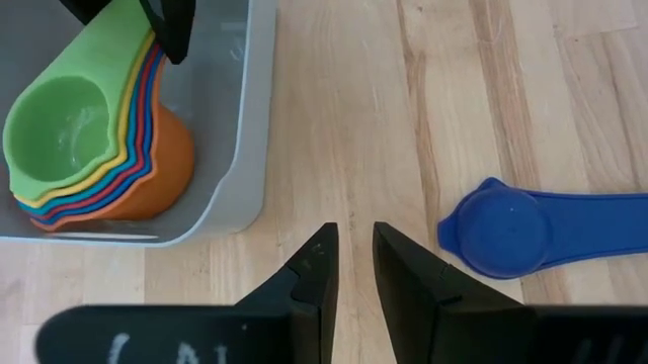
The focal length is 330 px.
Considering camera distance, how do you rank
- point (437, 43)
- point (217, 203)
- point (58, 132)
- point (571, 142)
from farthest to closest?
point (437, 43), point (571, 142), point (58, 132), point (217, 203)

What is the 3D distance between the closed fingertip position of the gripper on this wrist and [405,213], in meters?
0.10

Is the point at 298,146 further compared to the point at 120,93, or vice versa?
the point at 298,146

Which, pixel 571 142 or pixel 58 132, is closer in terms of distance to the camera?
pixel 58 132

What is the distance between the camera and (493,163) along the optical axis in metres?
0.20

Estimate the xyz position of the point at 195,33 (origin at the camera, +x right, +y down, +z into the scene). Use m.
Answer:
(-0.097, -0.113, 0.242)

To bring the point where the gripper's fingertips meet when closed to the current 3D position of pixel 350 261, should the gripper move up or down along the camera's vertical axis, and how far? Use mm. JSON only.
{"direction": "down", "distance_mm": 27}

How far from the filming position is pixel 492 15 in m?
0.21

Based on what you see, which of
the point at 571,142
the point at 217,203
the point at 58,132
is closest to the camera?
the point at 217,203

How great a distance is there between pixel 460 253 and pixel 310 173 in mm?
101

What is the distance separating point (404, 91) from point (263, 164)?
10.2 centimetres

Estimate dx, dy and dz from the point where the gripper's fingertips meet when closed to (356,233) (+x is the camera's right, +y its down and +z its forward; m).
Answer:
(0.008, 0.010, 0.091)

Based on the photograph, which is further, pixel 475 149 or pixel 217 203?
pixel 475 149

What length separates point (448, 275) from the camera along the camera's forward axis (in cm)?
6.9

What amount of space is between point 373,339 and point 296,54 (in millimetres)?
191

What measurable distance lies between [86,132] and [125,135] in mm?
31

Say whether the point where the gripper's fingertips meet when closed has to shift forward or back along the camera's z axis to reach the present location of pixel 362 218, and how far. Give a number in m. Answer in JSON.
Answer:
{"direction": "forward", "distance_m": 0.092}

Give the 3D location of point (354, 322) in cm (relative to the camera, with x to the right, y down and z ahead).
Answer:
(1.6, 8.0, 19.2)

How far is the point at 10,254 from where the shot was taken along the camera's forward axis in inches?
9.30

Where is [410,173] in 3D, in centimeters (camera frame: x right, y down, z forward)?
(5.2, -0.7, 20.2)

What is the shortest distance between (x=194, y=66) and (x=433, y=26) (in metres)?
0.17

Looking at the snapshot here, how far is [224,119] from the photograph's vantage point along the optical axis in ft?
0.74

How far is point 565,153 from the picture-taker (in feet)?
0.62

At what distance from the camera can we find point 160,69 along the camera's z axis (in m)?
0.17

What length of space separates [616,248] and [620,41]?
0.409ft

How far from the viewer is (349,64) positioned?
8.68 inches

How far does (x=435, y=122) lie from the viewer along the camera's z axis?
0.20 metres
